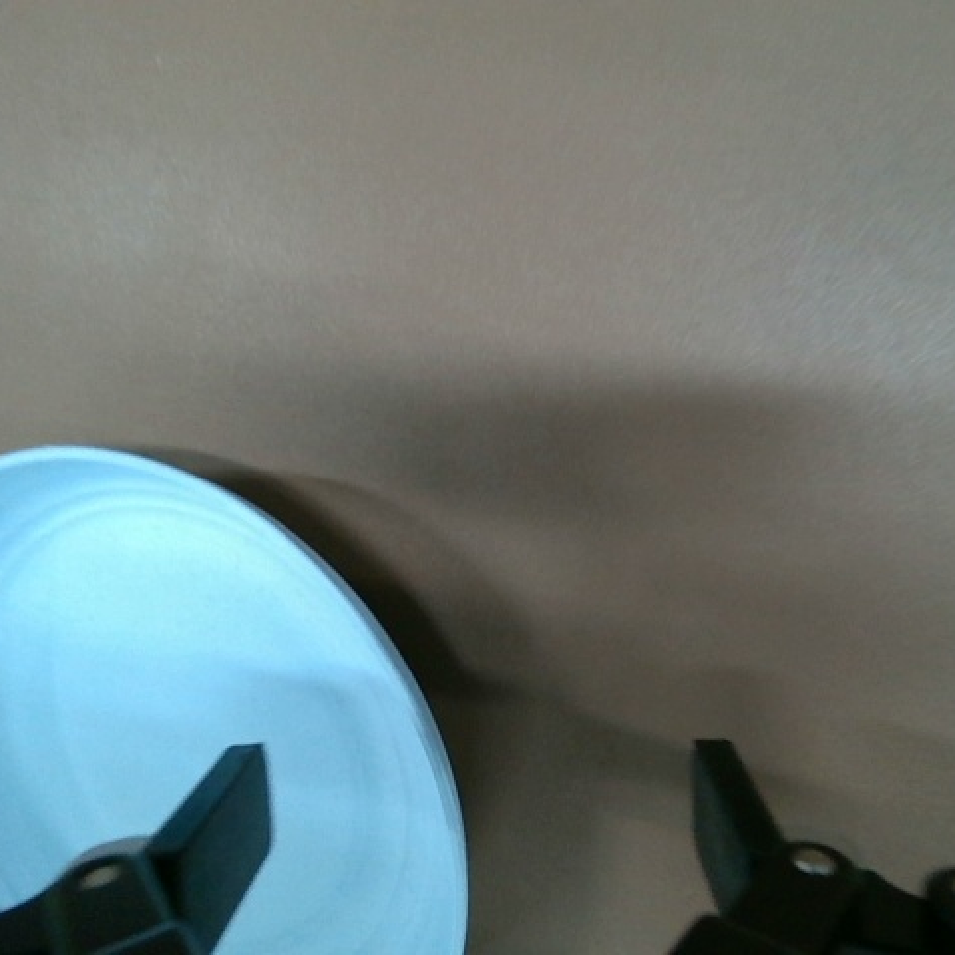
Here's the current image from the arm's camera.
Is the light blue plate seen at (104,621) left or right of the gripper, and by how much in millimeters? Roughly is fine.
118mm to the left

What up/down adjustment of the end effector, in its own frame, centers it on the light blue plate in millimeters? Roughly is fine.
9mm up

